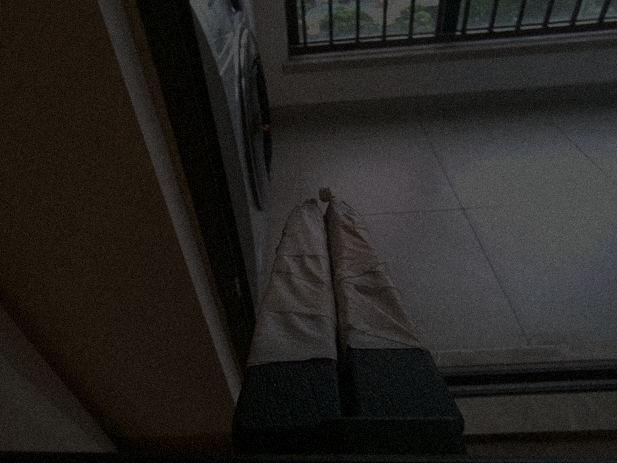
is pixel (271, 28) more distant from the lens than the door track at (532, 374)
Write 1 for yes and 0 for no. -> 1
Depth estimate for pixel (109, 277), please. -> Somewhere near 59.6 centimeters.
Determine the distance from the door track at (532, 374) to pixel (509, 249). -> About 50.5 centimeters apart.
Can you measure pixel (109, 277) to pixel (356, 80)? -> Close to 185.1 centimeters.
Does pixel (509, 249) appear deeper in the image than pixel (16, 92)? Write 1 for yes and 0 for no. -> 1
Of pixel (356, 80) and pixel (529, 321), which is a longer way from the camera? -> Pixel (356, 80) is deeper.
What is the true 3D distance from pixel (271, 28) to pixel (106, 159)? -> ~175.9 centimeters
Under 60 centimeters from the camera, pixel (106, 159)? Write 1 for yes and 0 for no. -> 1
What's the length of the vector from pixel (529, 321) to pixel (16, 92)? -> That's roughly 132.1 centimeters.
